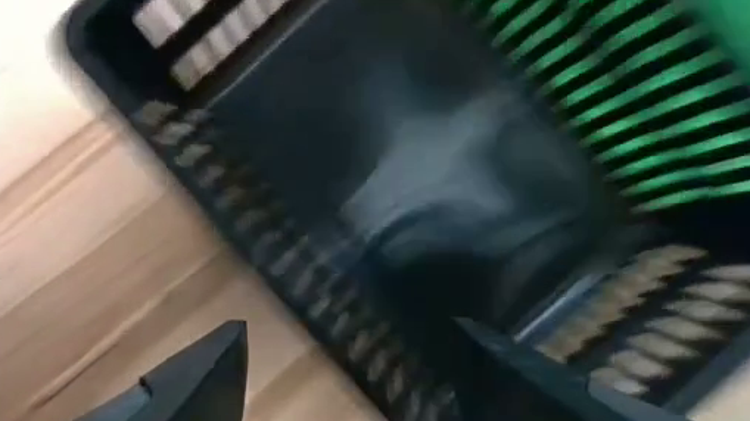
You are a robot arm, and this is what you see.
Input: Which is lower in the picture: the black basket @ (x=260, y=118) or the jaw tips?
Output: The jaw tips
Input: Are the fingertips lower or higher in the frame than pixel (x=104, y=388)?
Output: Higher
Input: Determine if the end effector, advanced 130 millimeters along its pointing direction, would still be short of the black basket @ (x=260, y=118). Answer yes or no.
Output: No
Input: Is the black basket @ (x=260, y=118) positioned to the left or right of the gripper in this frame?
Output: Left
